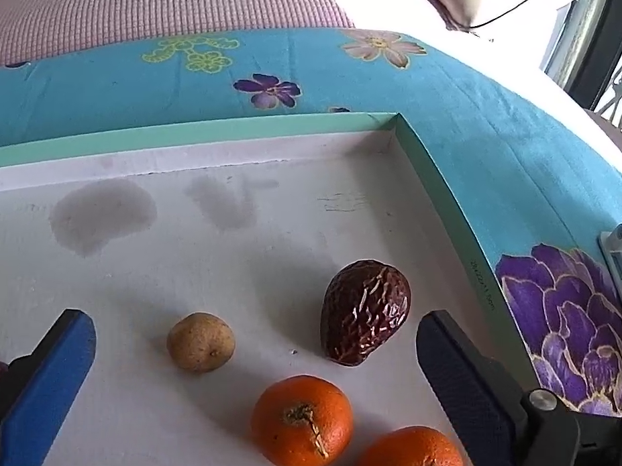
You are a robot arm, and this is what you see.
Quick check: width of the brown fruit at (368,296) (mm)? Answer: about 44 mm
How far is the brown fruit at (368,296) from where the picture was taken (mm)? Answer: about 153 mm
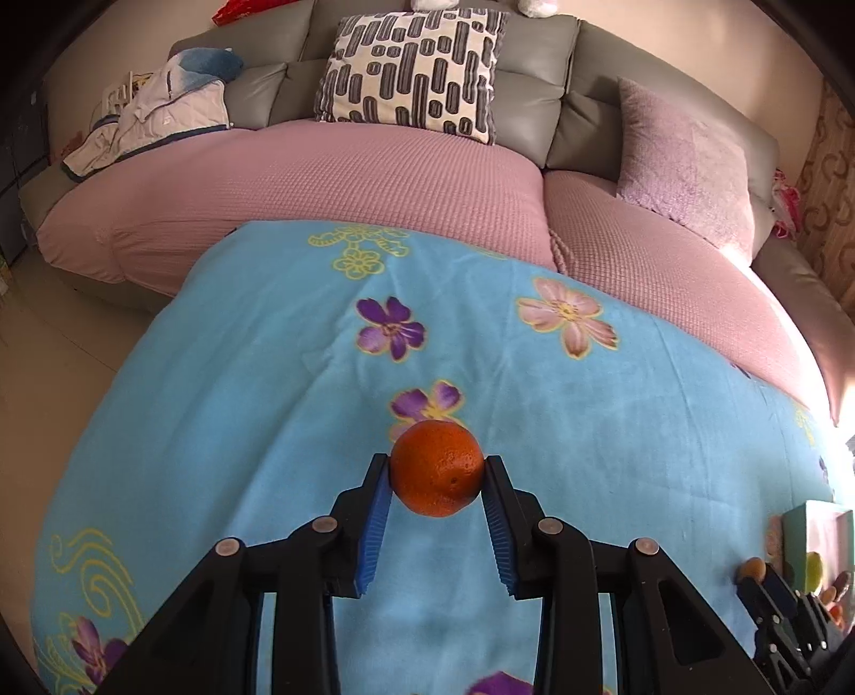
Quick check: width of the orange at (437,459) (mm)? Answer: about 32 mm
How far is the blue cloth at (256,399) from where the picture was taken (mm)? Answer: about 153 mm
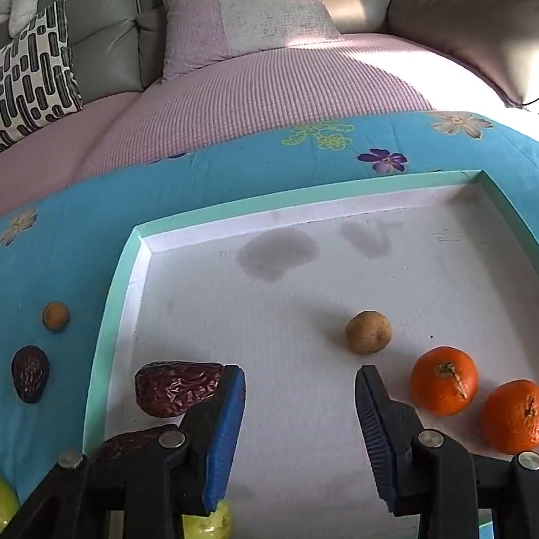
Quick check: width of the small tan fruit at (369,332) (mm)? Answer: about 27 mm
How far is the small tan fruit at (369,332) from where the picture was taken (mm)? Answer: about 184 mm
